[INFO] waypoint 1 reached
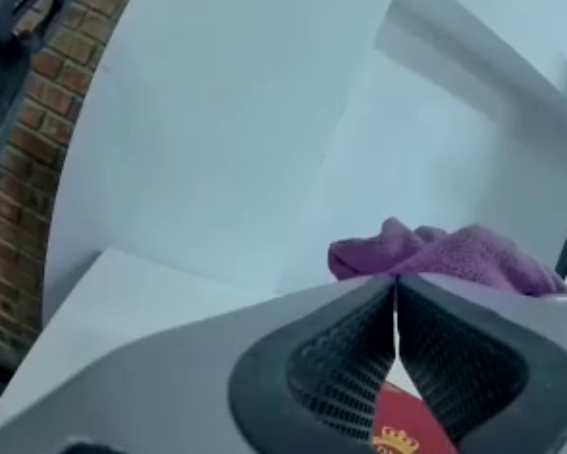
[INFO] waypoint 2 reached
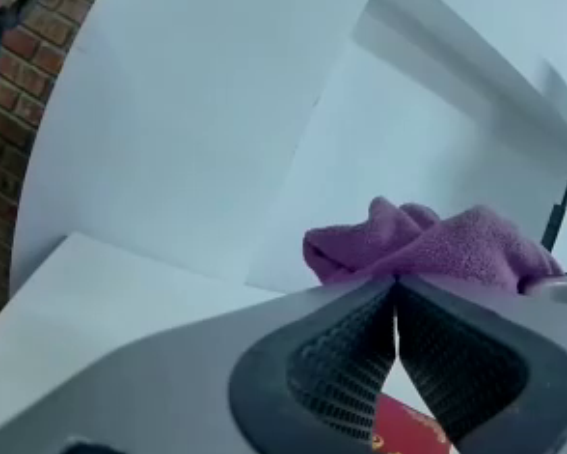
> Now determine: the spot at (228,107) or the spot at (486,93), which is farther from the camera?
The spot at (486,93)
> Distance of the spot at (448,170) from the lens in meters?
0.763 meters
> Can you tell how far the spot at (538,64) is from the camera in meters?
0.533 meters
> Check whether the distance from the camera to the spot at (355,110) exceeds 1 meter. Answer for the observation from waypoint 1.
No
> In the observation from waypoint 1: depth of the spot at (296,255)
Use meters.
0.750 meters
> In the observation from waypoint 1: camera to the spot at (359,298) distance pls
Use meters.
0.096 meters
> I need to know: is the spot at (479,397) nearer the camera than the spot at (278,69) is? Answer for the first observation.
Yes
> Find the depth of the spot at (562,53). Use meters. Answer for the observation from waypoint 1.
0.480 meters
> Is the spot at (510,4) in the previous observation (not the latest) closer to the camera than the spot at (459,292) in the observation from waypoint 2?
No
